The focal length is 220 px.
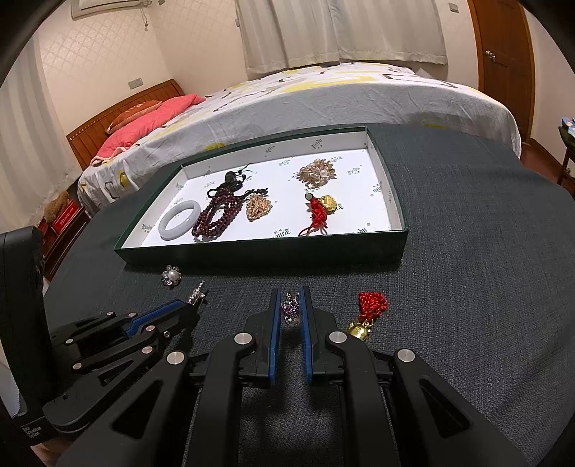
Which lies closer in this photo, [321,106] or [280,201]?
[280,201]

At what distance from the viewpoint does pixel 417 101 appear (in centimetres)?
35.3

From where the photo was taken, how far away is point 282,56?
4.393ft

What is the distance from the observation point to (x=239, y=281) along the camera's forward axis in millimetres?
186

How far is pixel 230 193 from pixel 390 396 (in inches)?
10.36

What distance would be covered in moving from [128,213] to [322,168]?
0.399 meters

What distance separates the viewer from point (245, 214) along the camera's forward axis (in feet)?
0.814

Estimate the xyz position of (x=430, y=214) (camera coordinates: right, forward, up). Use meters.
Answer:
(0.136, 0.183, 0.025)

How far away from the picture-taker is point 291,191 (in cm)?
25.7

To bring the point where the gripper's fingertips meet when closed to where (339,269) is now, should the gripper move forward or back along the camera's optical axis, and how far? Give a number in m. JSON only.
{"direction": "forward", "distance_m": 0.041}

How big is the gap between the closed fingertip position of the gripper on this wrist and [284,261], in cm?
5.1

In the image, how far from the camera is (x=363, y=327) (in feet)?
0.419

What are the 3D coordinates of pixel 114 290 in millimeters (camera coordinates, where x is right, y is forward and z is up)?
(-238, 221, -67)

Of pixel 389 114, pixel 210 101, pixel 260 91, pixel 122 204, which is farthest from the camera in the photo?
pixel 210 101

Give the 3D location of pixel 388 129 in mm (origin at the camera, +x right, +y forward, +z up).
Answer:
(192, 363, 219)

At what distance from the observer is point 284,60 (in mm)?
1369

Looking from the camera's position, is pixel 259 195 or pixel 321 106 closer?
pixel 259 195

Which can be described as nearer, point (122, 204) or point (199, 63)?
point (122, 204)

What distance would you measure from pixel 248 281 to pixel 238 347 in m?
0.114

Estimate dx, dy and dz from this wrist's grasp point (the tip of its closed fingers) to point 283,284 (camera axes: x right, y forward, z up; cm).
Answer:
(-0.7, 4.4, 0.2)

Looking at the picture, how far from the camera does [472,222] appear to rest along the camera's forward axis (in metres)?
0.161

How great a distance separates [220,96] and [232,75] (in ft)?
2.662

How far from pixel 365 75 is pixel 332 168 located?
1.808 ft

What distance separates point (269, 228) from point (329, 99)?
0.380 meters

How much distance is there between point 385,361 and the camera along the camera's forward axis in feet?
0.218

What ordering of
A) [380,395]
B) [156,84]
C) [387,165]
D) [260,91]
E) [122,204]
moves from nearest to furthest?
[380,395] < [387,165] < [122,204] < [260,91] < [156,84]

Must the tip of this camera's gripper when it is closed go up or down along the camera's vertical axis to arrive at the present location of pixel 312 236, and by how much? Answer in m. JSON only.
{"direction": "up", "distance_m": 0.039}
